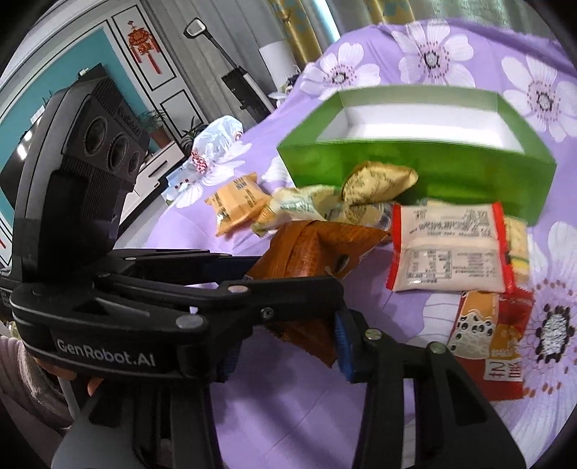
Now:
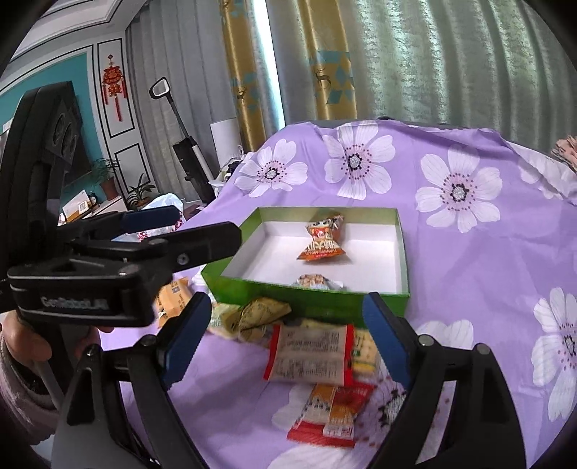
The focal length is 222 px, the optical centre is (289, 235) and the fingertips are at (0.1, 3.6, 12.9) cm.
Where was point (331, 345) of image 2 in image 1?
[481, 227]
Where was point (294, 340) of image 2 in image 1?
[429, 222]
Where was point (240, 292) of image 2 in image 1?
[332, 172]
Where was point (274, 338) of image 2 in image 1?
[396, 224]
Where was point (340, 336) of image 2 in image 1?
[488, 215]
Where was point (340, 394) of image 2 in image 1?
[504, 306]
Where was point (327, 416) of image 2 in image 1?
[487, 345]
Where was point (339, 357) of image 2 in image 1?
[493, 246]
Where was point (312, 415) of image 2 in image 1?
[468, 345]
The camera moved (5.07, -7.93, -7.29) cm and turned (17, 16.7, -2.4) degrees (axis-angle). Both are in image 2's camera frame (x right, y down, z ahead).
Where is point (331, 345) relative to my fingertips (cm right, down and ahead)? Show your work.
Match in image 1: (481, 227)
Lens distortion: too large to triangulate
Estimated depth ~ 21.2 cm
Right of the camera ~ 4.4 cm
Down from the camera ~ 11.6 cm
From the fingertips = (right, down, depth) - fingertips = (4.4, 11.6, 21.2) - (0.1, 3.6, 12.9) = (4.3, 8.0, 8.3) cm
Between the fingers? no
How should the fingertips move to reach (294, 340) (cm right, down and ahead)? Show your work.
Match in image 1: (429, 222)
Lens distortion: too large to triangulate
Estimated depth ~ 22.6 cm
Right of the camera ~ 0.5 cm
Down from the camera ~ 11.6 cm
From the fingertips = (right, down, depth) - fingertips = (0.5, 11.6, 22.6) - (0.1, 3.6, 12.9) = (0.4, 8.0, 9.7) cm
Between the fingers? no
